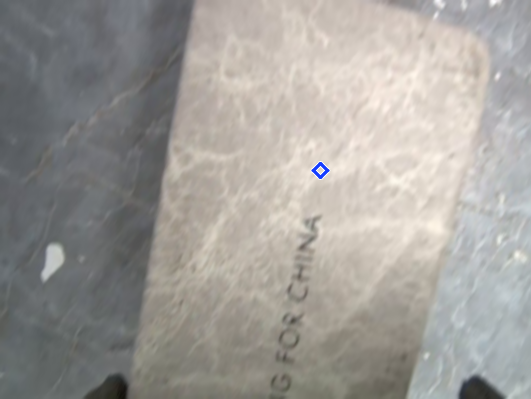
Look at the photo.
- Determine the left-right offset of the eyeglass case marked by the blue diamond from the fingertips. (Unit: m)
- Right: 0.005 m
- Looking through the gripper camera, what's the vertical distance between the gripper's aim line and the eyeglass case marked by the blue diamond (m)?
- Up: 0.056 m
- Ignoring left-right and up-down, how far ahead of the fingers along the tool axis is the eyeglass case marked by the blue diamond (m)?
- 0.008 m
